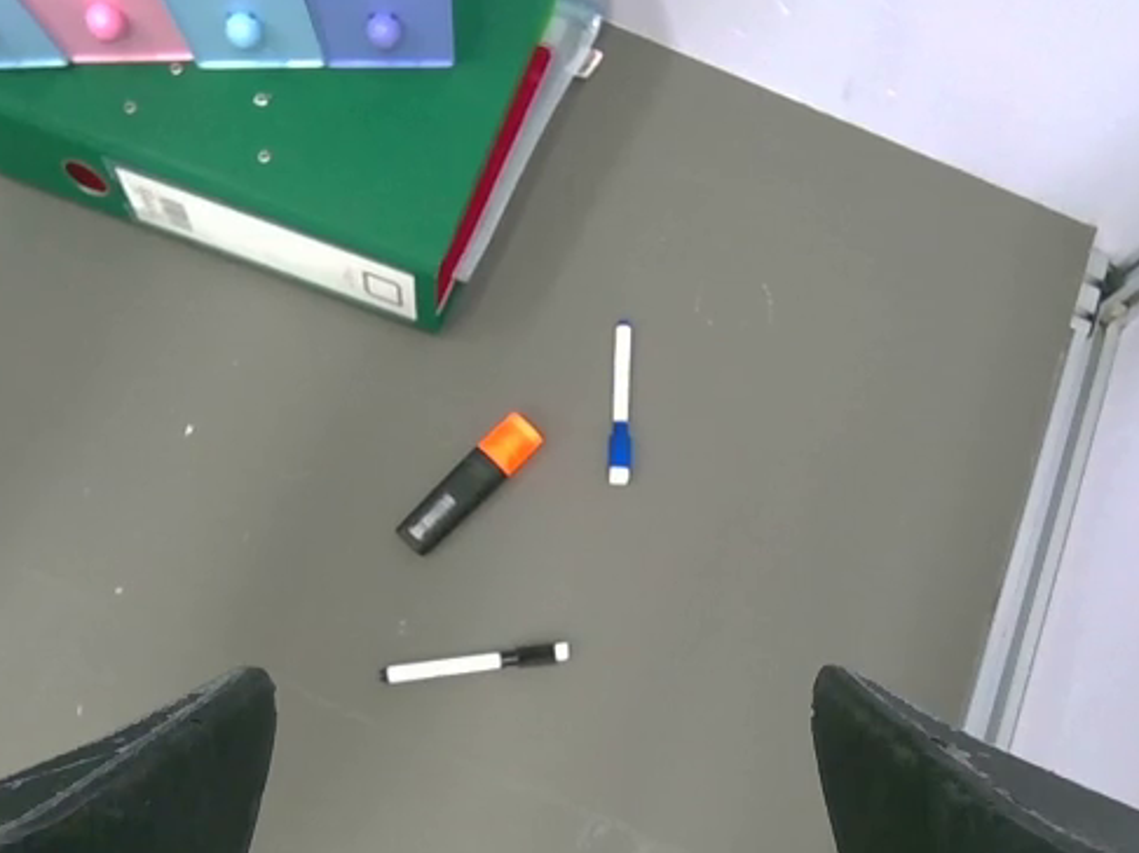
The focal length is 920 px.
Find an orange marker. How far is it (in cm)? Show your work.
Location: (509, 446)
Endpoints: (409, 545), (530, 424)
Size in the image = sqrt((530 - 409)**2 + (545 - 424)**2) = 171 px
Actual size ~ 10.6 cm
Depth = focal length * actual size / size in the image = 920 * 10.6 / 171 = 57.0 cm
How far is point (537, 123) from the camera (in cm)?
63.9
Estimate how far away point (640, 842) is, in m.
0.541
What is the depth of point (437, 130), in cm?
52.6
